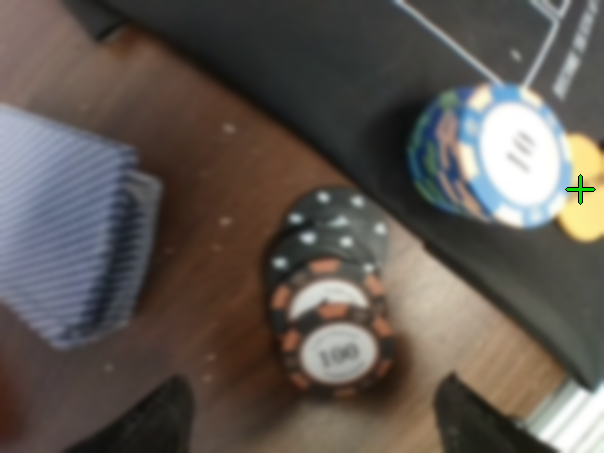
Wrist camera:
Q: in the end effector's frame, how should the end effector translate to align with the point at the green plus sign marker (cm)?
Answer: 11.8 cm to the right and 6.1 cm up should do it.
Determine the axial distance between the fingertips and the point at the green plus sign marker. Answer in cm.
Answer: The point at the green plus sign marker: 4.3 cm.
